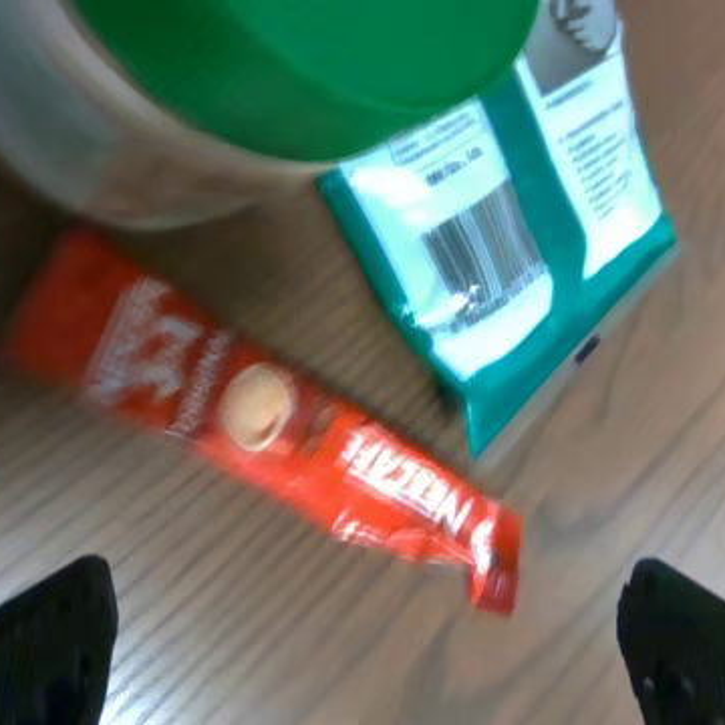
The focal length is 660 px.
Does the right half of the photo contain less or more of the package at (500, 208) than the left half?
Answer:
more
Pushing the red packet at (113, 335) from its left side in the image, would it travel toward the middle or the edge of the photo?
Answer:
the middle
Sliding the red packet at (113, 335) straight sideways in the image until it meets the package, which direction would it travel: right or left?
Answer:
right
